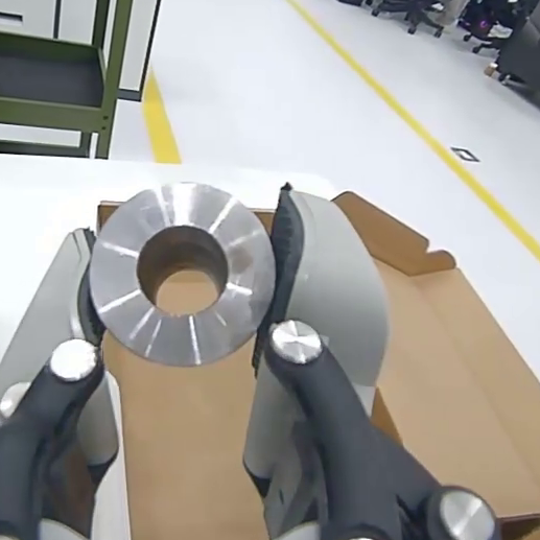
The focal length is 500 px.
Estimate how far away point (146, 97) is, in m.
2.134
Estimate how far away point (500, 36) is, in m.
4.487
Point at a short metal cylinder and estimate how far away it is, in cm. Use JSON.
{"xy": [142, 247], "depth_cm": 10.9}
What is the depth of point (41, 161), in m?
0.629
